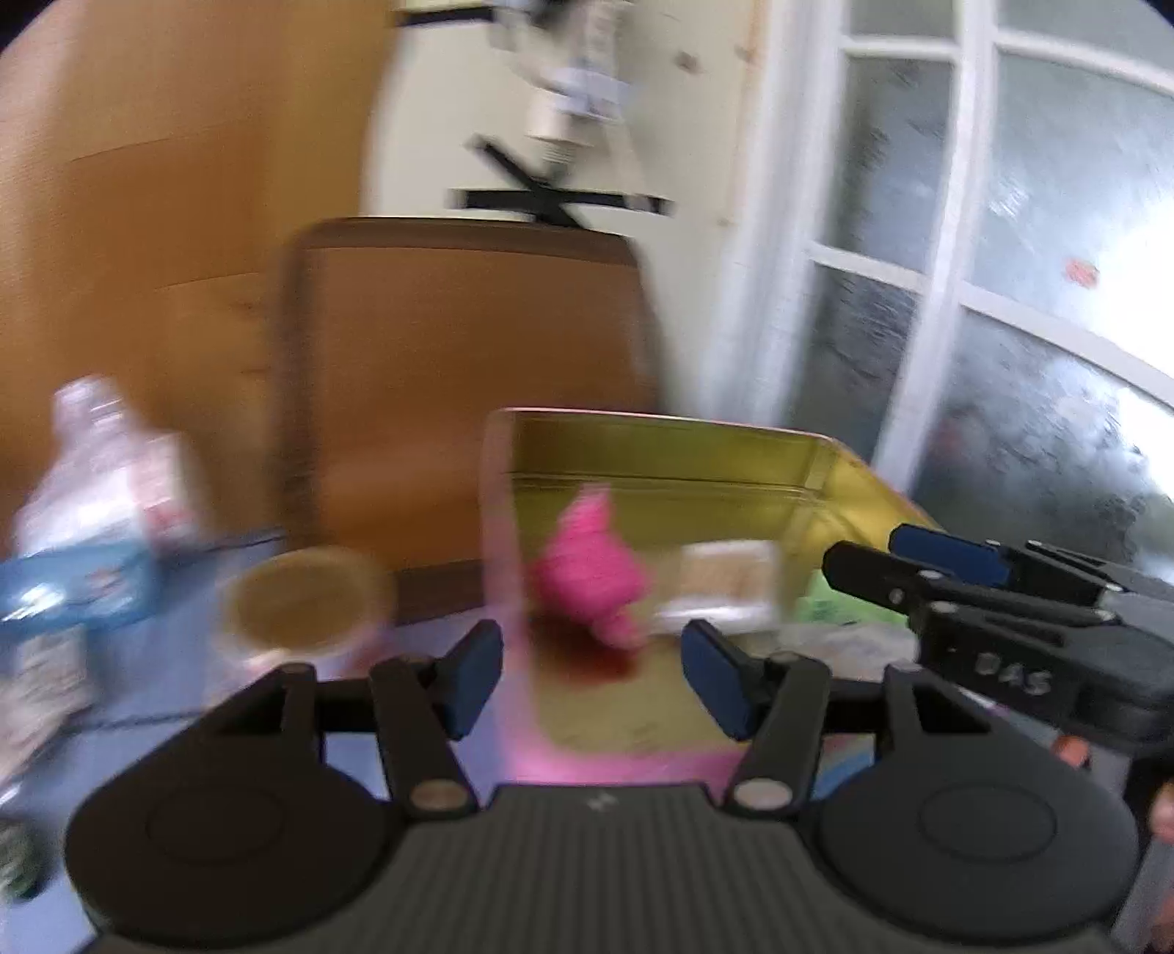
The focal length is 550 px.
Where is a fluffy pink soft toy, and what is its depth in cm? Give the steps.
Pixel: (588, 577)
Edges: (541, 598), (635, 557)
Size in the image = sqrt((635 - 541)^2 + (598 - 557)^2) = 103 px
Actual size: about 5.7 cm
Distance from the camera = focal length * actual size / size in the image = 550 * 5.7 / 103 = 30.4 cm
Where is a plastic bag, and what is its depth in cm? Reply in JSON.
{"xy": [136, 468], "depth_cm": 27.4}
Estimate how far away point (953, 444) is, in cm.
43.9
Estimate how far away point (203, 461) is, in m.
0.369
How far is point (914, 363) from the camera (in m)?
0.444
